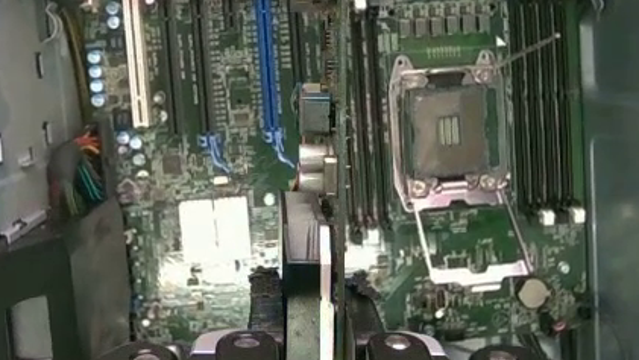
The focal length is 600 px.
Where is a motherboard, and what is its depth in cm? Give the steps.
Position in the image: (440, 58)
Edges: (111, 139), (579, 99)
Apparent size = sqrt((579 - 111)**2 + (139 - 99)**2) = 470 px
Physical size ~ 30.6 cm
Distance = focal length * physical size / apparent size = 600 * 30.6 / 470 = 39.1 cm
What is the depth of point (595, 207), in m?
0.389
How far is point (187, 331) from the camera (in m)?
0.396
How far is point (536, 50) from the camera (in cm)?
38.9
